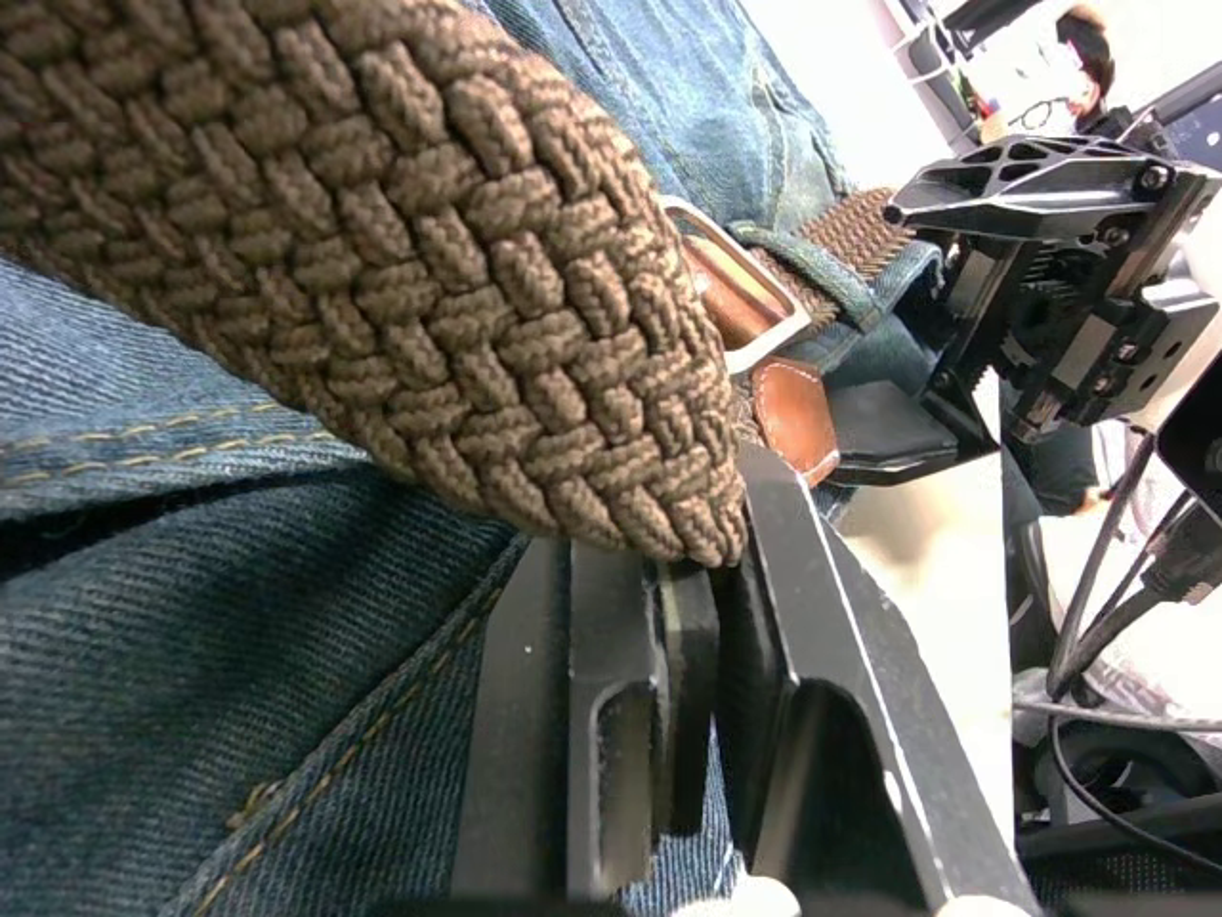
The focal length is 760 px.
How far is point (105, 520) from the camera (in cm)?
7.7
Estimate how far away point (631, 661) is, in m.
0.06
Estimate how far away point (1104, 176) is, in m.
0.16
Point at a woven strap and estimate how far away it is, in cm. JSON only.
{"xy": [363, 199], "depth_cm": 5.3}
